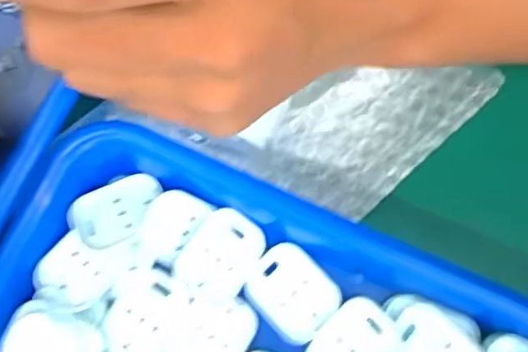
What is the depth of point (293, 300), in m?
0.24
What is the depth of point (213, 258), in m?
0.24
